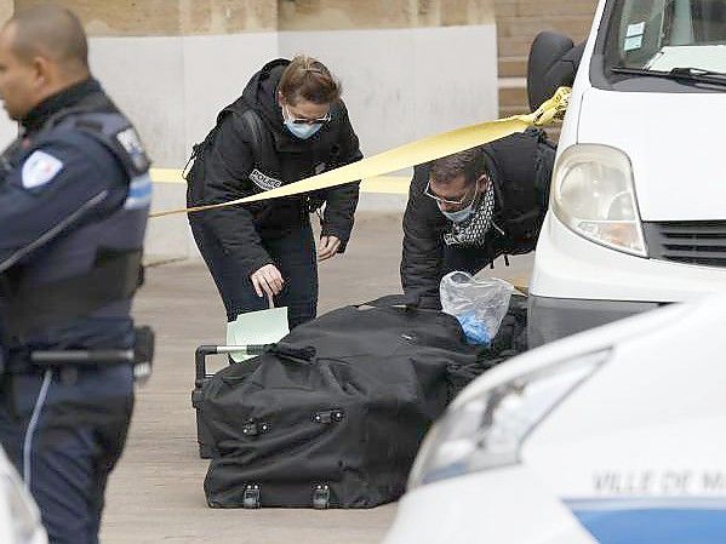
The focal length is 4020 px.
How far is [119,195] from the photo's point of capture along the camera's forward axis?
865 centimetres

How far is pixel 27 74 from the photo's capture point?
8729 mm

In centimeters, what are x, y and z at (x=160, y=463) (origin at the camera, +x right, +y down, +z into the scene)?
(-73, 69, 1452)

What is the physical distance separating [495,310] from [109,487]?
4.95 ft

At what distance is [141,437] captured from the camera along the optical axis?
15.5 m

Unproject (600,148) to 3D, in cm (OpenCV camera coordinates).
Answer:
(75, -39, 1268)

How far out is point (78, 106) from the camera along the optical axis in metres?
8.81

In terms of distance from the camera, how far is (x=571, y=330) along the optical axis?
40.4 feet

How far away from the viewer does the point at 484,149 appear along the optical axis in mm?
14608

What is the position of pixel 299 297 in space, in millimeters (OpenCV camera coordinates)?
(-239, 97, 15259)

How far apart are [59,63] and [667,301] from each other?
148 inches

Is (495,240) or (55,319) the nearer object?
(55,319)

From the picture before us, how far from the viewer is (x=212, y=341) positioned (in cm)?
2049

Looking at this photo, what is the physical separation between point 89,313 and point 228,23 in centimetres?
1896

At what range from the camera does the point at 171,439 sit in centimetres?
1536

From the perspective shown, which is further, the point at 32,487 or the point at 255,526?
the point at 255,526

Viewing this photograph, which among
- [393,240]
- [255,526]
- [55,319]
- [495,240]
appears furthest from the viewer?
[393,240]

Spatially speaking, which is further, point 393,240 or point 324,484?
point 393,240

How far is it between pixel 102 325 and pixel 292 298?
649 centimetres

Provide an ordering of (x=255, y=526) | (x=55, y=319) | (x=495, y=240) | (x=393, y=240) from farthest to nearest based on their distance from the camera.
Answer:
1. (x=393, y=240)
2. (x=495, y=240)
3. (x=255, y=526)
4. (x=55, y=319)

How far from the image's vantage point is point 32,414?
8.70m

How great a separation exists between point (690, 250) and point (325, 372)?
4.45ft

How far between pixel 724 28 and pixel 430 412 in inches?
82.1
